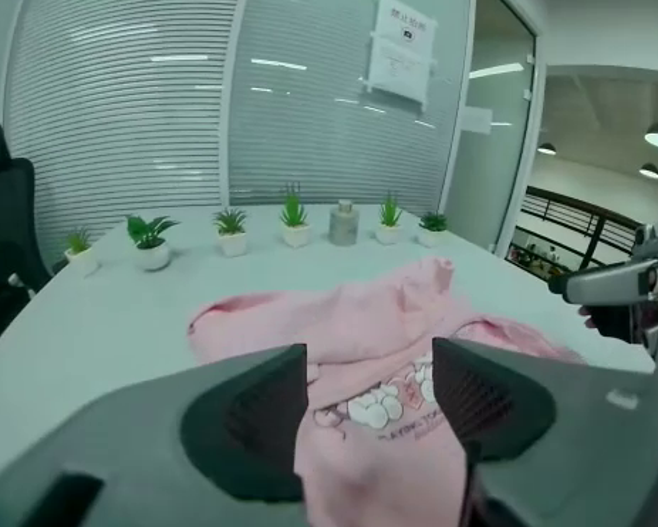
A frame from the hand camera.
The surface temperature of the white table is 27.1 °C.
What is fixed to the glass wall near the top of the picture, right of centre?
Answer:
It is a white paper sign.
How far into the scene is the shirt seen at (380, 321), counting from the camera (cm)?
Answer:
Approx. 22.9 centimetres.
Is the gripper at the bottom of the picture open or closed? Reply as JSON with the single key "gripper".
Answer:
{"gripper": "open"}
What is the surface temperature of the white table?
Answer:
27.1 °C
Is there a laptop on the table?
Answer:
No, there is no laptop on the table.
